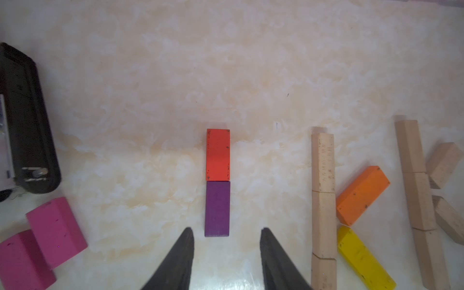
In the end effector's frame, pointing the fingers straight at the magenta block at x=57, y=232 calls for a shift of 0.176 metres left and 0.064 metres down.
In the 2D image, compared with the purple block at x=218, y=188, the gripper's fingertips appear lower.
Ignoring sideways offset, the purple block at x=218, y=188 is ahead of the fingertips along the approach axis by 0.090 metres.
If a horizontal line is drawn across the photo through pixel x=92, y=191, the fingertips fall below it.
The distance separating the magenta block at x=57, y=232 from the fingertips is 0.194 metres.
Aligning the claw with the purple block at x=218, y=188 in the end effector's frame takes 0.010 metres left and 0.046 metres down.
